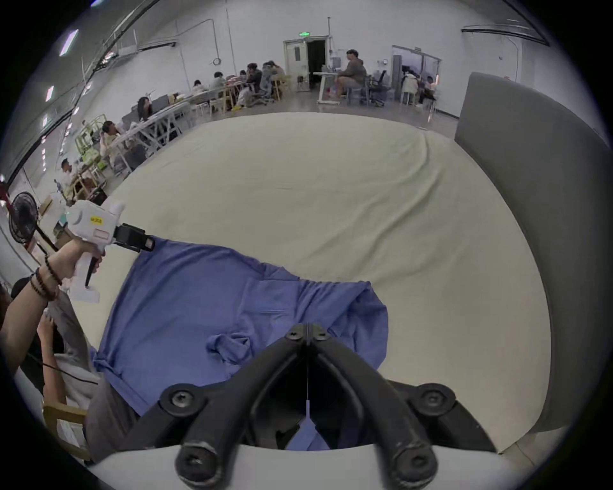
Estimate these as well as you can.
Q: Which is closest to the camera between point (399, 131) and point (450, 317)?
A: point (450, 317)
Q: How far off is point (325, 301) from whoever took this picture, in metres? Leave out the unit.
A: 0.232
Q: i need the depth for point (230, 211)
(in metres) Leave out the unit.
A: 0.400
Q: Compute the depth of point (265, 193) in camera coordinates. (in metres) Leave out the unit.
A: 0.431
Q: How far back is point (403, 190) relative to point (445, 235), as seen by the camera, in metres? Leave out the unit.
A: 0.093
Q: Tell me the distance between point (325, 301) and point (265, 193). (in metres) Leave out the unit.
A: 0.311
